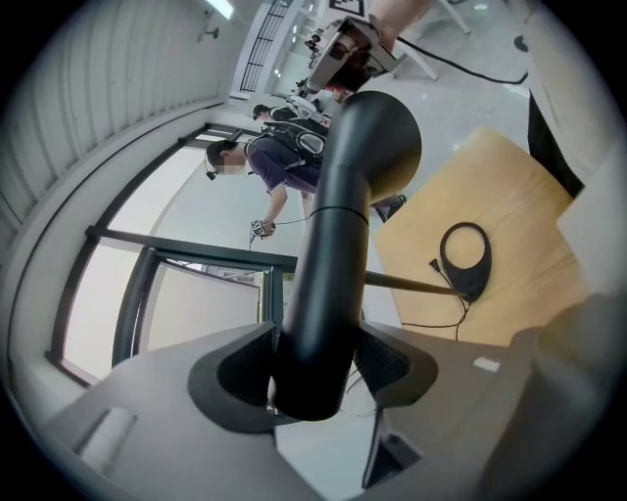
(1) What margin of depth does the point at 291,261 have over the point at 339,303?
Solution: 91.7 centimetres
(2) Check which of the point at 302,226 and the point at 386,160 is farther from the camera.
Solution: the point at 302,226
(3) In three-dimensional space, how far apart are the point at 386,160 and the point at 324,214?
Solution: 8.2 centimetres
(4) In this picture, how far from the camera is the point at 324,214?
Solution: 11.1 centimetres
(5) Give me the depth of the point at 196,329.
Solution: 70.0 centimetres
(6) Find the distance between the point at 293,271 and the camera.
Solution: 103.8 centimetres
